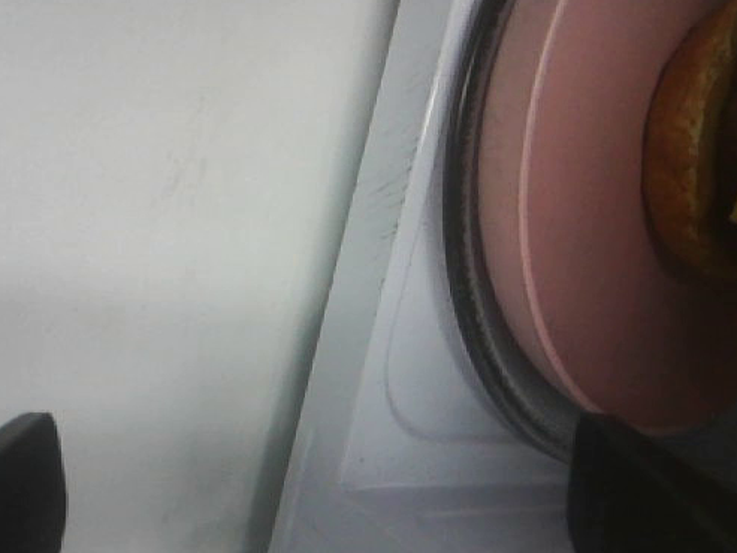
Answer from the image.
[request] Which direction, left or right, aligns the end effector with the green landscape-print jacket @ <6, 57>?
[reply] can't see any green landscape-print jacket
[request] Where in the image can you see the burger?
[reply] <719, 153>
